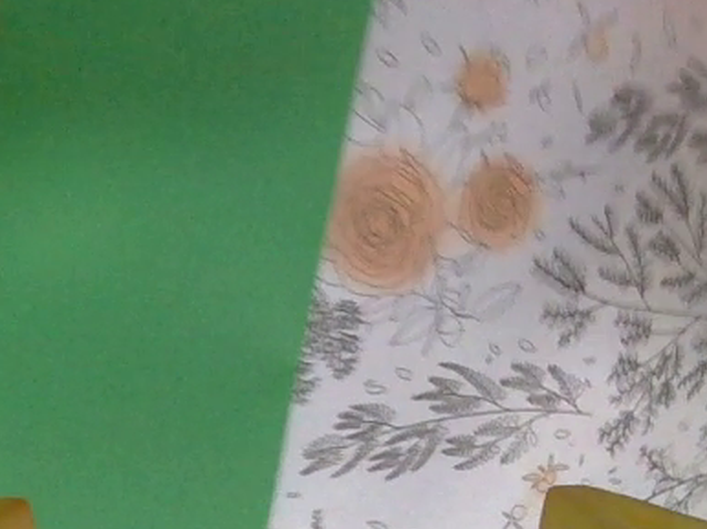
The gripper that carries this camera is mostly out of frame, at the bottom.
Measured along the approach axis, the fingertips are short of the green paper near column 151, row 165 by 4.1 inches.
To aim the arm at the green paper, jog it 1.3 inches left and 0.6 inches up.
